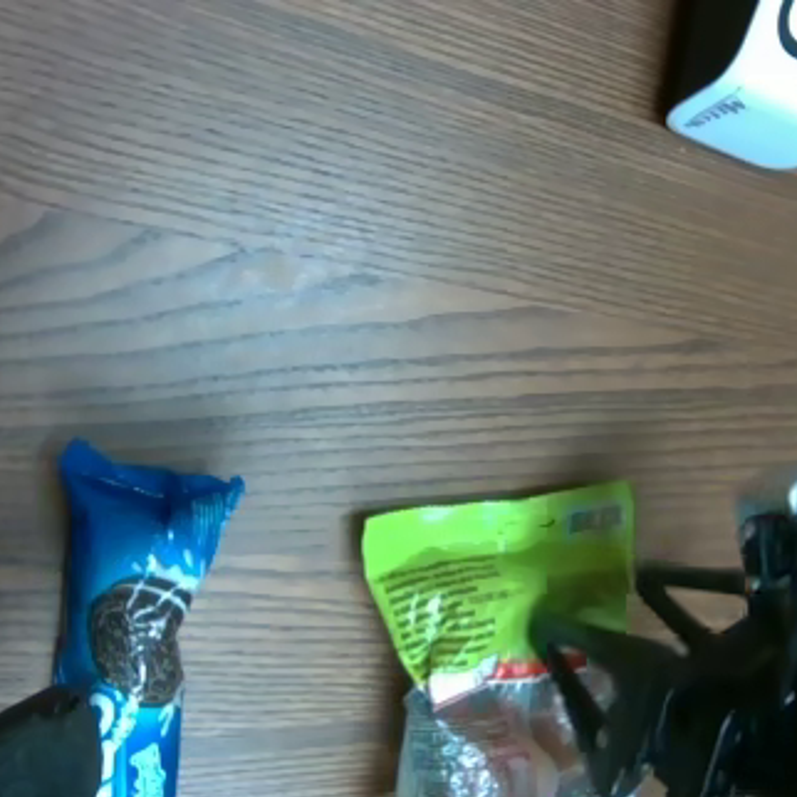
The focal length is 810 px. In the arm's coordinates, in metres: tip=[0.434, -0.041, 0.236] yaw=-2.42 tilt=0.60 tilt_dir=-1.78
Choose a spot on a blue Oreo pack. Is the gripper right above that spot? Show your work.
Blue Oreo pack: pixel (152, 511)
Spot straight below the gripper: (207, 477)
Gap right in the image ≈ -0.020 m
Gap up in the image ≈ -0.009 m
Image right, in the arm's axes = (cos(yaw), sin(yaw)) = (cos(-2.42), sin(-2.42)) = (-0.751, -0.661)
Image up, in the arm's axes = (-sin(yaw), cos(yaw)) = (0.661, -0.751)
Move = gap right × image right + gap up × image up = -0.020 × (-0.751, -0.661) + (-0.009) × (0.661, -0.751) = (0.009, 0.020) m
New position = tip + move = (0.434, -0.041) + (0.009, 0.020) = (0.443, -0.021) m
Length of the move = √(0.009² + 0.020²) = 0.022 m
Lined up (within 0.02 m)? 0.022 ≥ 0.02, so no
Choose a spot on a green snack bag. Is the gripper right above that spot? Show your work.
Green snack bag: pixel (476, 560)
Spot straight below the gripper: (207, 477)
Gap right in the image ≈ 0.116 m
Gap up in the image ≈ -0.048 m
Image right, in the arm's axes = (cos(yaw), sin(yaw)) = (cos(-2.42), sin(-2.42)) = (-0.751, -0.661)
Image up, in the arm's axes = (-sin(yaw), cos(yaw)) = (0.661, -0.751)
Move = gap right × image right + gap up × image up = 0.116 × (-0.751, -0.661) + (-0.048) × (0.661, -0.751) = (-0.119, -0.041) m
New position = tip + move = (0.434, -0.041) + (-0.119, -0.041) = (0.315, -0.082) m
Length of the move = √((-0.119)² + (-0.041)²) = 0.126 m
Lined up (within 0.02 m)? 0.126 ≥ 0.02, so no
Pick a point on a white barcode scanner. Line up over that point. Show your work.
White barcode scanner: pixel (785, 63)
Spot straight below the gripper: (207, 477)
Gap right in the image ≈ 0.230 m
Gap up in the image ≈ 0.171 m
Image right, in the arm's axes = (cos(yaw), sin(yaw)) = (cos(-2.42), sin(-2.42)) = (-0.751, -0.661)
Image up, in the arm's axes = (-sin(yaw), cos(yaw)) = (0.661, -0.751)
Move = gap right × image right + gap up × image up = 0.230 × (-0.751, -0.661) + 0.171 × (0.661, -0.751) = (-0.060, -0.280) m
New position = tip + move = (0.434, -0.041) + (-0.060, -0.280) = (0.374, -0.321) m
Length of the move = √((-0.060)² + (-0.280)²) = 0.286 m
Lined up before the move (within 0.02 m)? 0.286 ≥ 0.02, so no
